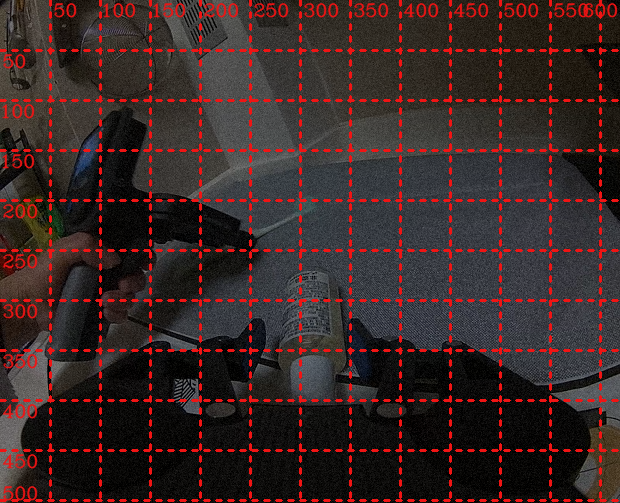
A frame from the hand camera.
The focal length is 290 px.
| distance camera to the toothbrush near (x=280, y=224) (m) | 0.31 |
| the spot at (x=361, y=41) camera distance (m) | 0.36 |
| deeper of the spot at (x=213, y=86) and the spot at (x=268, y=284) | spot at (x=213, y=86) |
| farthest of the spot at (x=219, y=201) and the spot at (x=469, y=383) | spot at (x=219, y=201) |
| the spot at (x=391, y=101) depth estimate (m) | 0.41 |
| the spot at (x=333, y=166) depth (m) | 0.38 |
